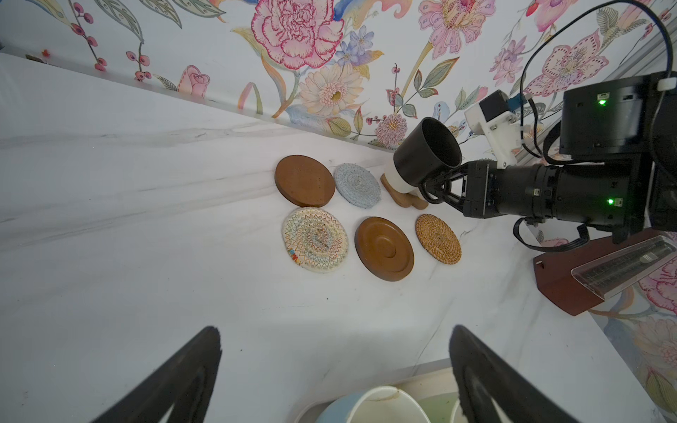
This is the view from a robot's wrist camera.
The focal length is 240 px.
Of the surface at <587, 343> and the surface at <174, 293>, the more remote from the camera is the surface at <587, 343>.
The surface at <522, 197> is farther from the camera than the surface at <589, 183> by 4 centimetres.
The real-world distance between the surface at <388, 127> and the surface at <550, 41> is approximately 37 centimetres.
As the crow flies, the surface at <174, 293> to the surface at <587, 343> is 74 centimetres.
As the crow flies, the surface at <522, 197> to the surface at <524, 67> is 47 centimetres.
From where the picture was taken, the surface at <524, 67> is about 55 centimetres away.
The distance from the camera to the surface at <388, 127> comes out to 61 centimetres.
